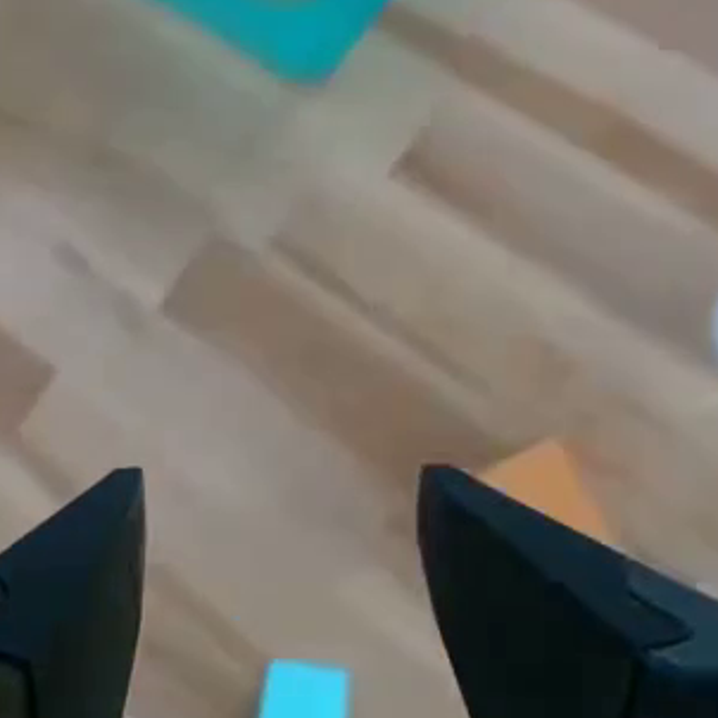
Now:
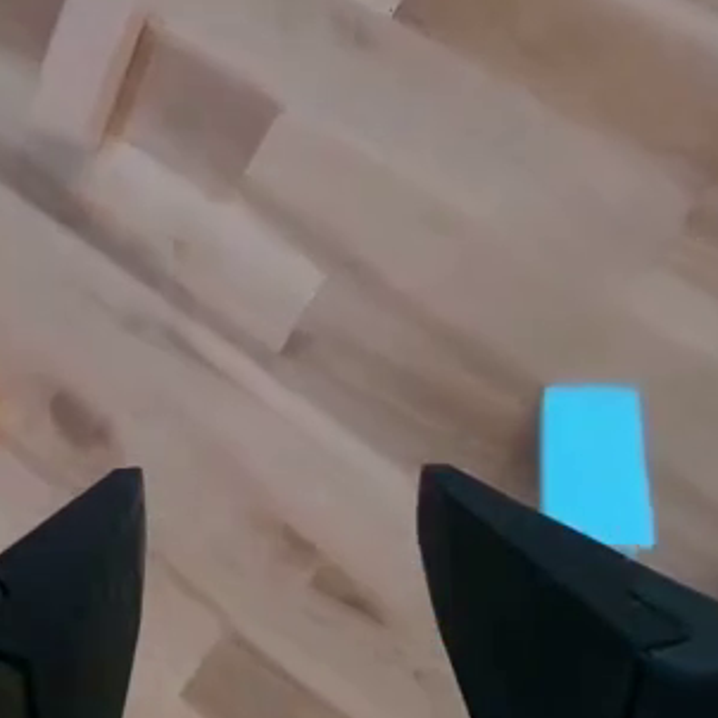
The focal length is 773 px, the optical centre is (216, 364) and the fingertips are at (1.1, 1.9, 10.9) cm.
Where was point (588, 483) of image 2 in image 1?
out of view
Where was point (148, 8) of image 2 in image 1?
out of view
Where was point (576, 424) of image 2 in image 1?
[290, 703]
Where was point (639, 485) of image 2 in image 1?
out of view
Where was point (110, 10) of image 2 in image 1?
out of view
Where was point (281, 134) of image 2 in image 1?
[54, 396]
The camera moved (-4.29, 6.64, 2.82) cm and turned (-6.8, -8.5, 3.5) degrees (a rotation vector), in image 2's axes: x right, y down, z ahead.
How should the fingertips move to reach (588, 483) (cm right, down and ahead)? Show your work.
Same point in image 1: out of view, so can't triangulate
Estimated depth: about 22.5 cm
Right of the camera = (x - centre x) * depth / focal length = (588 - 216) * 22.5 / 773 = 10.8 cm
Down from the camera = (y - centre y) * depth / focal length = (483 - 364) * 22.5 / 773 = 3.5 cm
From the fingertips = (right, down, depth) - fingertips = (10.8, 3.5, 22.5) - (1.1, 1.9, 10.9) = (9.7, 1.6, 11.6) cm
Would the fingertips close on that exact spot? no
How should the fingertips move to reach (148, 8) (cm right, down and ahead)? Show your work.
Same point in image 1: out of view, so can't triangulate
Estimated depth: about 31.1 cm
Right of the camera = (x - centre x) * depth / focal length = (148 - 216) * 31.1 / 773 = -2.7 cm
Down from the camera = (y - centre y) * depth / focal length = (8 - 364) * 31.1 / 773 = -14.3 cm
From the fingertips = (right, down, depth) - fingertips = (-2.7, -14.3, 31.1) - (1.1, 1.9, 10.9) = (-3.8, -16.2, 20.2) cm
Would the fingertips close on that exact spot? no
